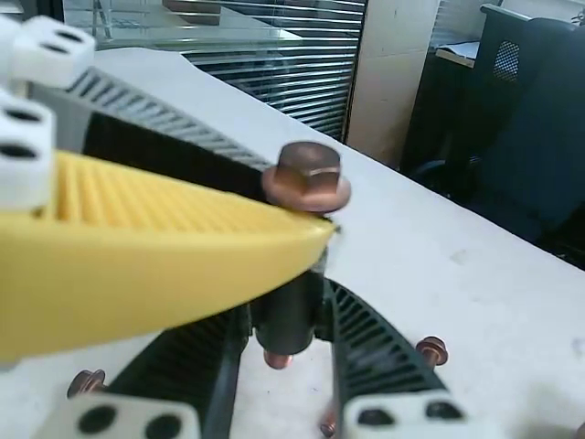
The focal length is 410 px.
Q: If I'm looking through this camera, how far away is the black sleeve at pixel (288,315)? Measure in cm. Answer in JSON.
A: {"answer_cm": 12}
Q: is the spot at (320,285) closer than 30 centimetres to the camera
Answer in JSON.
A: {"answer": true}
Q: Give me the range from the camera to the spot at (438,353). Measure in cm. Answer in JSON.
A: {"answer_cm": 28}
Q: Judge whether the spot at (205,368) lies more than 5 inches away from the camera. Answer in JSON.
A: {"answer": false}
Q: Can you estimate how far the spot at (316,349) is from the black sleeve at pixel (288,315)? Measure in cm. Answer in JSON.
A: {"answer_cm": 16}
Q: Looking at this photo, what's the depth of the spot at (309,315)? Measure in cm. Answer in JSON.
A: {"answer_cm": 12}
